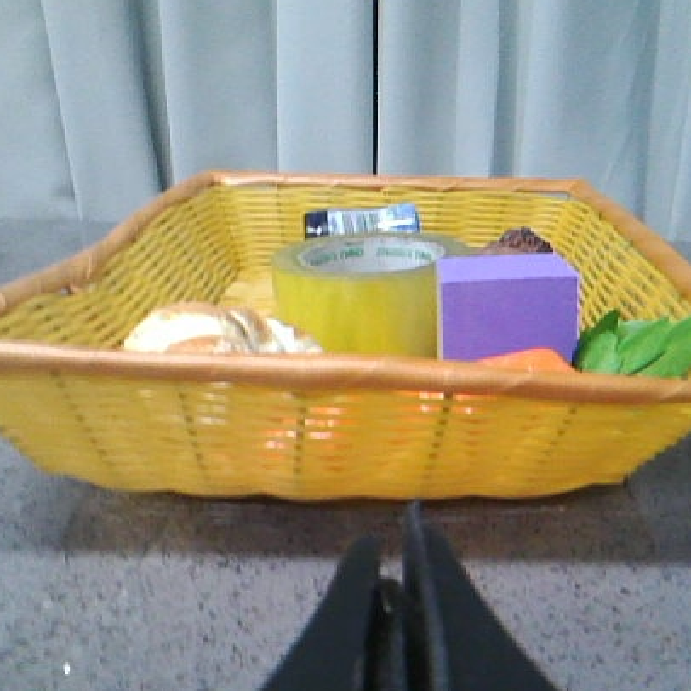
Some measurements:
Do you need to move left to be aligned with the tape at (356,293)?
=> yes
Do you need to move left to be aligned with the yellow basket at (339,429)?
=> yes
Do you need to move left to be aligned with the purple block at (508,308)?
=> no
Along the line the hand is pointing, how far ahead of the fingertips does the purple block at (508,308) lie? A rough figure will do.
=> about 25 cm
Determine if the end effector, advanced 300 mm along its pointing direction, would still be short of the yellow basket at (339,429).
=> no
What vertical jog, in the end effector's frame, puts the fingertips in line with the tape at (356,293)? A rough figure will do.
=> down: 4 cm
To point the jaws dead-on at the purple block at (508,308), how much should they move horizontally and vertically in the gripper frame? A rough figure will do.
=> right: 5 cm and down: 3 cm
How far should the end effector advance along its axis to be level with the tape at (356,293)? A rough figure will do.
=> about 30 cm
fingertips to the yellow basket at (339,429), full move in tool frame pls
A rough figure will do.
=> left: 2 cm, down: 4 cm and forward: 15 cm
